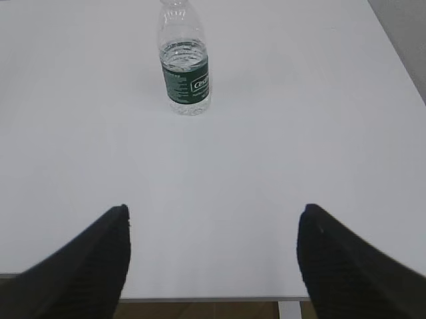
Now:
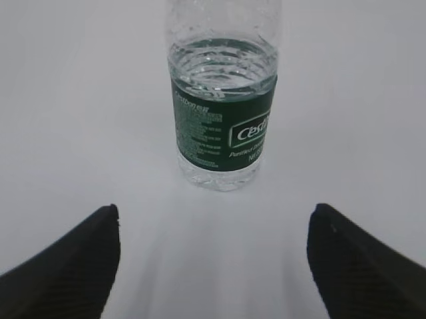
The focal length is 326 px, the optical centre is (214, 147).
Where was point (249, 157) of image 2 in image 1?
[202, 96]
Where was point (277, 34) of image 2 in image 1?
[218, 21]
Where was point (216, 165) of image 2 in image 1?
[187, 101]
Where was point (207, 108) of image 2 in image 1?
[179, 75]
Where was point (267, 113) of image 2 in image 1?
[207, 74]
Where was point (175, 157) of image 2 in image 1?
[166, 102]
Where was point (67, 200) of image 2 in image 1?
[117, 128]
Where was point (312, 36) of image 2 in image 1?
[241, 19]
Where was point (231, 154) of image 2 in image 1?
[193, 95]
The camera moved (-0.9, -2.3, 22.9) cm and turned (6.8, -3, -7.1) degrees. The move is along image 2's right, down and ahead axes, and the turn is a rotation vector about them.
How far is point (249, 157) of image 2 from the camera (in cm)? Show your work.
Match in image 1: (202, 96)
Lens distortion: small
Without the rotation = (202, 96) rotated by (-6.8, 3, 7.1) degrees = (223, 135)
Disparity in x = 223 − 249 = -26 px
Pixels from centre = 223 − 214 = 9 px
Depth = (focal length × move right − pixels from centre × move ahead) / disparity = (326 × (-0.9) − 9 × 22.9) / (-26) = (-293.4 − 206.1) / (-26) = -499.5 / (-26) = 19.2 cm
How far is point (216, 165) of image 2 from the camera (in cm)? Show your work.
Match in image 1: (187, 101)
Lens distortion: small
Without the rotation = (187, 101) rotated by (-6.8, 3, 7.1) degrees = (208, 138)
Disparity in y = 138 − 165 = -27 px
Pixels from centre = 138 − 147 = -9 px
Depth = (focal length × move down − pixels from centre × move ahead) / disparity = (326 × (-2.3) − (-9) × 22.9) / (-27) = (-749.8 − (-206.1)) / (-27) = -543.7 / (-27) = 20.1 cm
